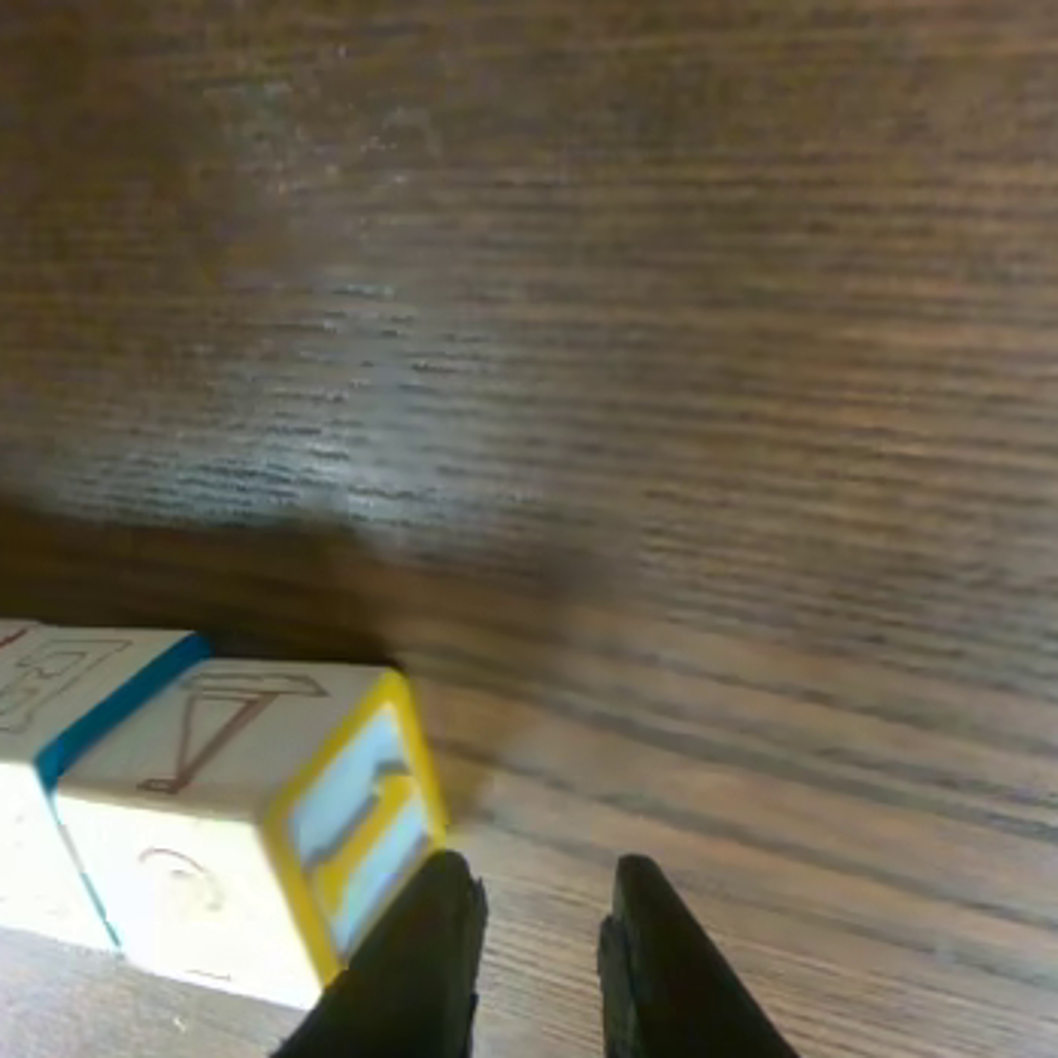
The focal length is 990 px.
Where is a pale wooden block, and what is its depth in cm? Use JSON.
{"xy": [250, 807], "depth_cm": 10.2}
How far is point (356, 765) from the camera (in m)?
0.11
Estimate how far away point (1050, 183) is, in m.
0.08
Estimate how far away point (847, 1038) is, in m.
0.12
